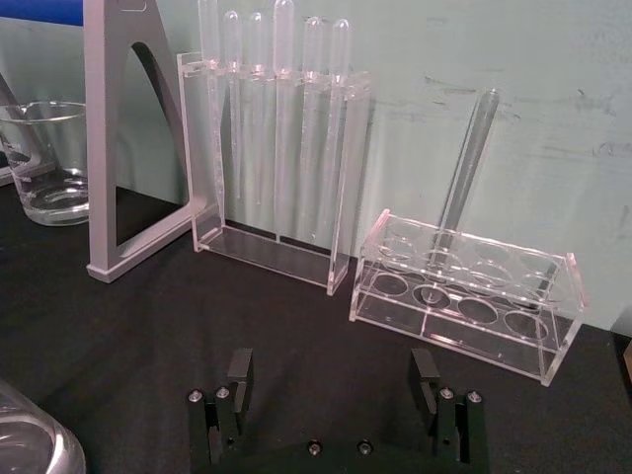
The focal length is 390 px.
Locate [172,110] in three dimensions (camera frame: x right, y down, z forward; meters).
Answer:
(-0.138, -0.124, 0.379)

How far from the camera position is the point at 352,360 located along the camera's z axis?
290mm

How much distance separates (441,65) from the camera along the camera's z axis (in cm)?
30.3

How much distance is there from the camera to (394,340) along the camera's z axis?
311 millimetres

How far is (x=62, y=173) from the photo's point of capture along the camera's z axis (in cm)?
40.9

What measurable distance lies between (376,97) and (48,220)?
0.37 m

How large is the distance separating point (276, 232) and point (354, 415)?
0.23 metres

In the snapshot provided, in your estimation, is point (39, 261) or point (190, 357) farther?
point (39, 261)

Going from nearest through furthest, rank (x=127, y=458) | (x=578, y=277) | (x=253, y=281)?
(x=127, y=458) → (x=578, y=277) → (x=253, y=281)

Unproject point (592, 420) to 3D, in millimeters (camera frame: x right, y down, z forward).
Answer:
(188, 124, 260)

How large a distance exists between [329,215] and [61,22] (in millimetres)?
285

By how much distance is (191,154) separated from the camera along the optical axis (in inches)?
13.96

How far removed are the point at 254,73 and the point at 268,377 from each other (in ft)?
0.77

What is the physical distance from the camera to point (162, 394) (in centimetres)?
25.5

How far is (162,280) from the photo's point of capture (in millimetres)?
357

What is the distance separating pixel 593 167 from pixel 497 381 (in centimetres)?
17.6

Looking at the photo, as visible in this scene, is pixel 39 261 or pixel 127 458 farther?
pixel 39 261

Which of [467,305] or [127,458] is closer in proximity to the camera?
[127,458]

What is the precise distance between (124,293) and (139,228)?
0.402 feet

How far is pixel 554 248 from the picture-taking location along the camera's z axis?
0.33 metres

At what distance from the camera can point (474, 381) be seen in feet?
0.92

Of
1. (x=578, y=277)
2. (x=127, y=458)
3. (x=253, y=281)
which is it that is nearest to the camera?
(x=127, y=458)

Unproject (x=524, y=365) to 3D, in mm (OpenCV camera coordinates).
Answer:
(160, 98, 292)
